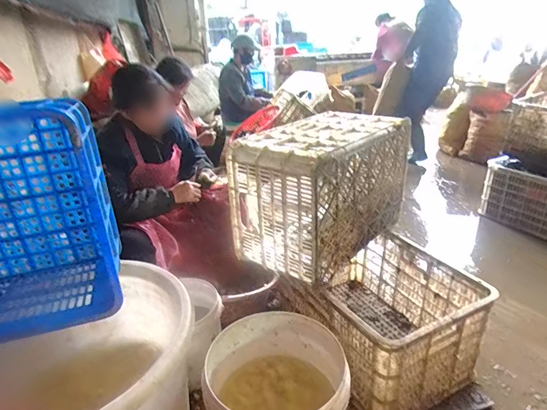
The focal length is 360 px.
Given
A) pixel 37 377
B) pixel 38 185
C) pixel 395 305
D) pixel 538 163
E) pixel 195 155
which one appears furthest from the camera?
pixel 538 163

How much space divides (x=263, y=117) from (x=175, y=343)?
6.445 ft

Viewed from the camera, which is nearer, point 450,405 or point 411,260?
point 450,405

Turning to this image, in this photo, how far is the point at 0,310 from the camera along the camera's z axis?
0.73m

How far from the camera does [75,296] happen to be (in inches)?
30.39

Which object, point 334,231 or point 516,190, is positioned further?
point 516,190

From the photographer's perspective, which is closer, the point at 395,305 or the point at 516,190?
the point at 395,305

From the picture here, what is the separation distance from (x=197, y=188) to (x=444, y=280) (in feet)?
3.03

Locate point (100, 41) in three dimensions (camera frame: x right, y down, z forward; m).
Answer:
(-1.202, -1.139, 2.474)

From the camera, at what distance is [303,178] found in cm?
91.0

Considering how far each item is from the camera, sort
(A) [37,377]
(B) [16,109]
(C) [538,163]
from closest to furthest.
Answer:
(B) [16,109] → (A) [37,377] → (C) [538,163]

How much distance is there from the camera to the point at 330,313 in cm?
107.8

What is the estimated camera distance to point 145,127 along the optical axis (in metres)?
1.32

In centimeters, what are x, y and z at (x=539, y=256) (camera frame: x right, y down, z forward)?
(143.9, 28.1, 199.0)

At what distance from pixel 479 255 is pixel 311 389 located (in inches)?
72.47

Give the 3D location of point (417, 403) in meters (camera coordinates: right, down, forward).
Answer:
(0.406, 0.561, 1.030)

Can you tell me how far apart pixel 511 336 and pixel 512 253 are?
39.45 inches

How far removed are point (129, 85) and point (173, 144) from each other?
29.8 cm

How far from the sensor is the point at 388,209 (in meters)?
1.28

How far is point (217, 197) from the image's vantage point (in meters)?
1.60

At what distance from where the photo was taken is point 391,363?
0.91 m

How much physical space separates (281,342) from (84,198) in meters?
0.60

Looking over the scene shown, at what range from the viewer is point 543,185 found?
183.4cm
